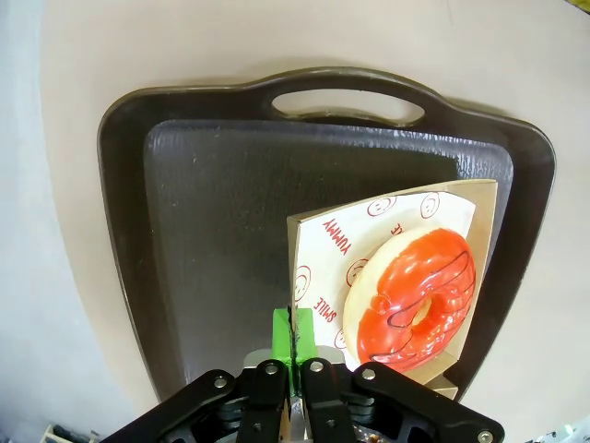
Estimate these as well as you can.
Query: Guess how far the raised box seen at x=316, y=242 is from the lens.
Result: 5.3 inches.
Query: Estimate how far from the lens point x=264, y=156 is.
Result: 7.7 inches.
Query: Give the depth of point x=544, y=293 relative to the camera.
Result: 9.6 inches.
